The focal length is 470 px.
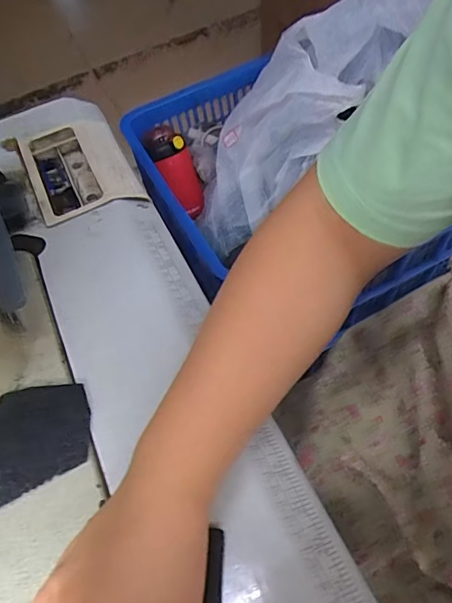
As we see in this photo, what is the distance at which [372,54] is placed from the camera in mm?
779

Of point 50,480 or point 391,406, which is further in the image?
point 391,406

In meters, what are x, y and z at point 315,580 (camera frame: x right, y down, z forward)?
(0.052, 0.162, 0.276)

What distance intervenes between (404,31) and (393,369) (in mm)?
621

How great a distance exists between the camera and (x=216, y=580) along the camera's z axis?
27.4 cm

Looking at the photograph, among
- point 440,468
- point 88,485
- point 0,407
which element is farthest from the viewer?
point 440,468

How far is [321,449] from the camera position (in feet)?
1.479

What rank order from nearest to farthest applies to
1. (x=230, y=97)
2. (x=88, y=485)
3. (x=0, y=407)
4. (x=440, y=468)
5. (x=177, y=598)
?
(x=177, y=598) < (x=88, y=485) < (x=0, y=407) < (x=440, y=468) < (x=230, y=97)

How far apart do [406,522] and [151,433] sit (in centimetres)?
29.3

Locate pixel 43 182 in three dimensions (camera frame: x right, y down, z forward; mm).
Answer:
(-189, -123, 489)

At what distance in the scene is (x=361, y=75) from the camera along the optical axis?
2.582 feet

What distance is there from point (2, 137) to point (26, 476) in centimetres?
39.5

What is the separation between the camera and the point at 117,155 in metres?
0.504

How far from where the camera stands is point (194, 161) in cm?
80.8

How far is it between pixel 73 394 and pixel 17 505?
0.263ft

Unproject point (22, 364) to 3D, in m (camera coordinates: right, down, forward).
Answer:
(-0.159, 0.049, 0.369)

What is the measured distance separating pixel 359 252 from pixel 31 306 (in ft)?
0.893

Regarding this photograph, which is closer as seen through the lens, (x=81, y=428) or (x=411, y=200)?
(x=411, y=200)

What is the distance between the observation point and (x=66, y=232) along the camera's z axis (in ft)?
1.470

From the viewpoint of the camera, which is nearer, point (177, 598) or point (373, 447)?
point (177, 598)

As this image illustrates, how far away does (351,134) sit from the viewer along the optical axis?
27.7 centimetres

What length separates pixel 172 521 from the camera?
9.78 inches

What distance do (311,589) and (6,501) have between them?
202 mm
